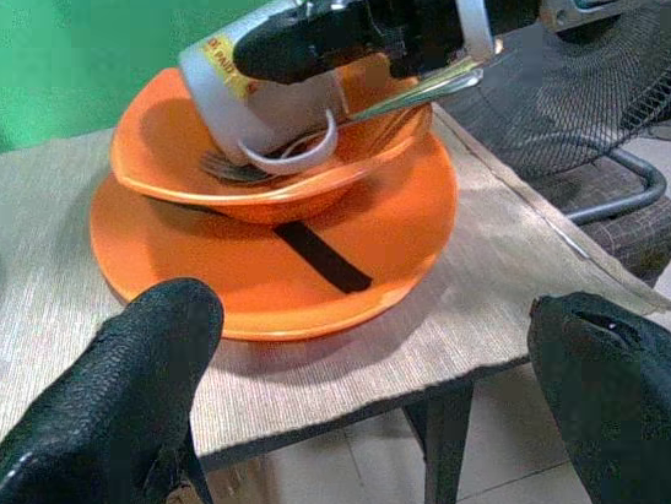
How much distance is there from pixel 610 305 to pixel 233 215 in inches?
8.38

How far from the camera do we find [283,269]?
26.2 centimetres

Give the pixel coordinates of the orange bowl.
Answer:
[180, 153]

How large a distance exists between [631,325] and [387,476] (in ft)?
2.685

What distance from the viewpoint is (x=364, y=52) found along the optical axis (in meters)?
0.219

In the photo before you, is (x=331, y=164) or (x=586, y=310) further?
(x=331, y=164)

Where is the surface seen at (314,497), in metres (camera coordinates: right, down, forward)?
(-0.034, 0.398, 0.799)

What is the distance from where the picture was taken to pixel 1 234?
317 mm

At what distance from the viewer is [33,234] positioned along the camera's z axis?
313 mm

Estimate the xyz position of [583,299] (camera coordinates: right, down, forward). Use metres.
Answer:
(0.045, 0.009, 0.091)

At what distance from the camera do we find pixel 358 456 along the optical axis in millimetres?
838

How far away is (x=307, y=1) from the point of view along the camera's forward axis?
0.724ft

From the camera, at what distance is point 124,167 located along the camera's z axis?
25.2cm

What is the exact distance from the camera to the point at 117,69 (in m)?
0.394

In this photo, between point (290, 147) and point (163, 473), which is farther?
point (290, 147)

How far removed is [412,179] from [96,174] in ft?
0.753

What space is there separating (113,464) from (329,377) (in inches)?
6.39

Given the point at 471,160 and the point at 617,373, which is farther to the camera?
the point at 471,160
